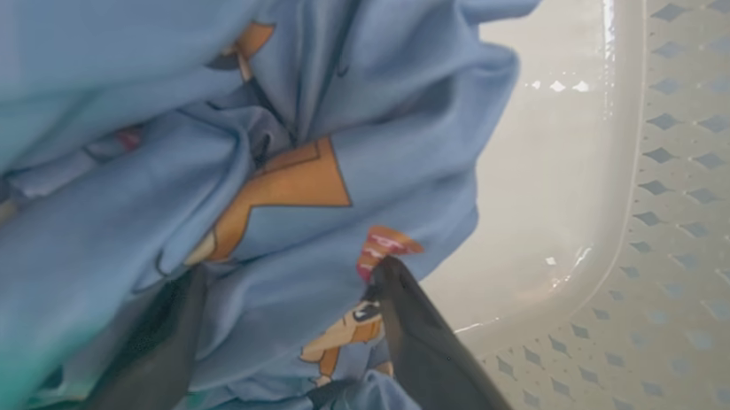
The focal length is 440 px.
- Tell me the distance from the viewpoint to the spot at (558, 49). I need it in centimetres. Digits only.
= 19.4
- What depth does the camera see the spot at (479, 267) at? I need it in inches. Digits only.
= 8.7
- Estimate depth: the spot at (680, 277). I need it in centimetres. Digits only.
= 21.1
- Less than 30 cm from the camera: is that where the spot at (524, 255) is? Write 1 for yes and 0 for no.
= 1
